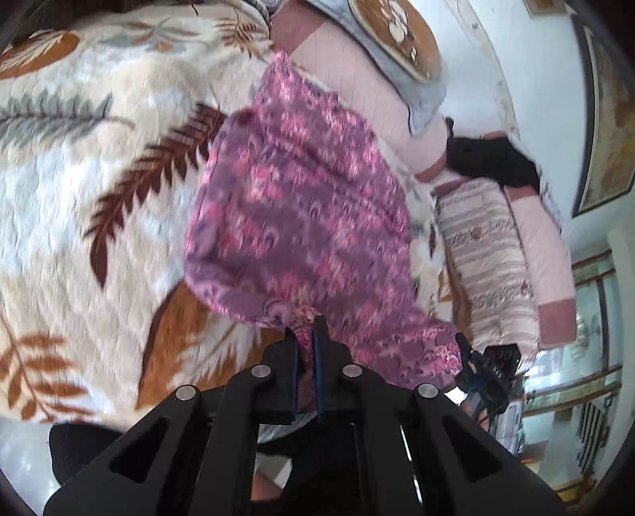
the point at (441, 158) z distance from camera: 75 cm
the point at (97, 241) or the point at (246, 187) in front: the point at (97, 241)
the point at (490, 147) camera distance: 70 cm
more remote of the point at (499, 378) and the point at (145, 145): the point at (499, 378)
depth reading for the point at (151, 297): 15 cm
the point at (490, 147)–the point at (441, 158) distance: 27 cm
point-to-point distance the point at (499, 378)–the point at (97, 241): 48 cm
